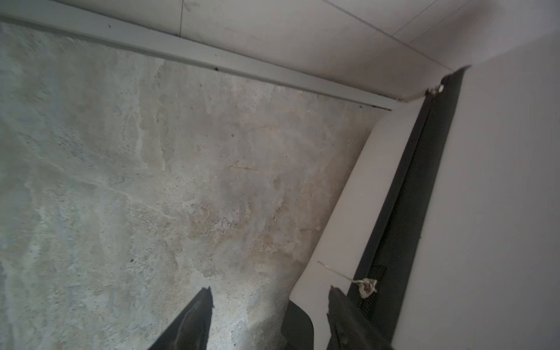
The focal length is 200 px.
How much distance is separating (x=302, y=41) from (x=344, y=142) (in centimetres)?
13.5

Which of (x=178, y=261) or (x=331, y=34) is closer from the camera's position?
(x=178, y=261)

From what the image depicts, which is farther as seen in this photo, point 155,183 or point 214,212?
point 214,212

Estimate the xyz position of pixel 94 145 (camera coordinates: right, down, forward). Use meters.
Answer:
(-0.137, -0.029, 0.151)

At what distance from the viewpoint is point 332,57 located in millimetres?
259

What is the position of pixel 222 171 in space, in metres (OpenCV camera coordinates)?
(-0.050, -0.012, 0.199)

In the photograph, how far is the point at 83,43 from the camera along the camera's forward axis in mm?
154

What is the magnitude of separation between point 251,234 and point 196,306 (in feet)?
0.432

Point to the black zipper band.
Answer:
(424, 197)

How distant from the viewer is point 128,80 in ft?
0.546

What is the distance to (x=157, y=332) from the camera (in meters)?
0.160

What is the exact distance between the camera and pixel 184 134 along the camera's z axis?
0.184 meters

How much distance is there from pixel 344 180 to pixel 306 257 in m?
0.116

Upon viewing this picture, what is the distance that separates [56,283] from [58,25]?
0.177 meters

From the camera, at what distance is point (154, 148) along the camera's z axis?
0.171 meters

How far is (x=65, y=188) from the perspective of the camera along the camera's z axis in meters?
0.141

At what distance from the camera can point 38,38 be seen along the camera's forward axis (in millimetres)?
142

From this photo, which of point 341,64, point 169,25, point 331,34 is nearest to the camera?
point 169,25
